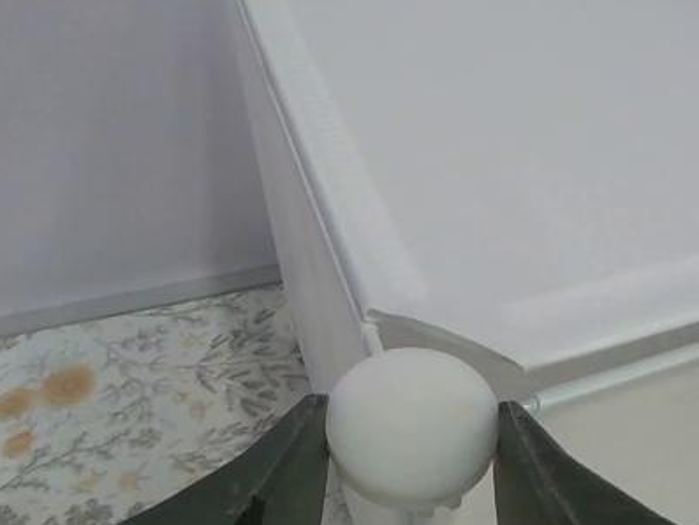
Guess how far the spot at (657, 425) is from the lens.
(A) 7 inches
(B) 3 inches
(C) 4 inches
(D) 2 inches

(A)

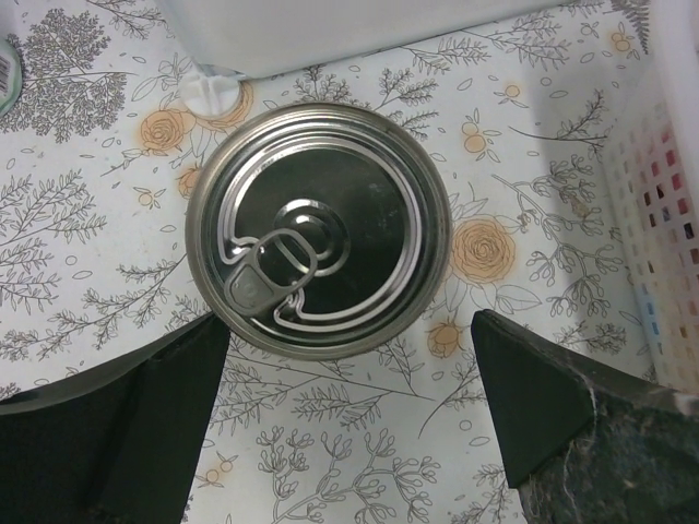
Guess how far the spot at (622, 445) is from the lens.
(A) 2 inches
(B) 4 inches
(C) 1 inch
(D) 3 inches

(D)

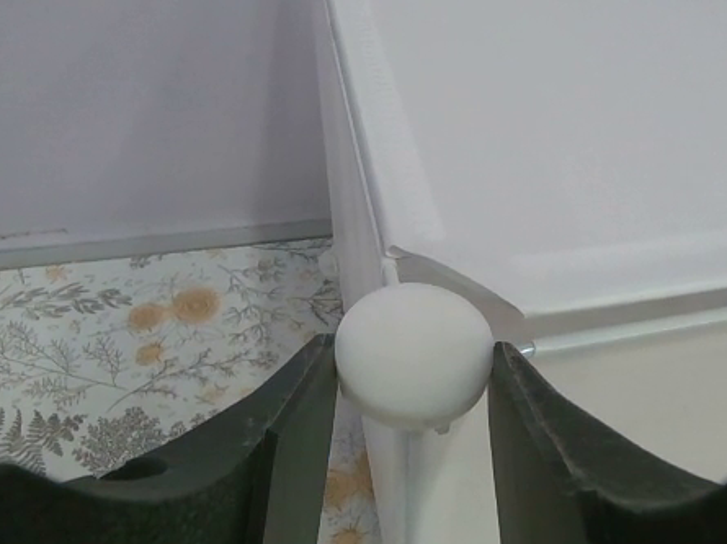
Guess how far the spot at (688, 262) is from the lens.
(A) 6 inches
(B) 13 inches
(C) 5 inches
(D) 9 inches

(A)

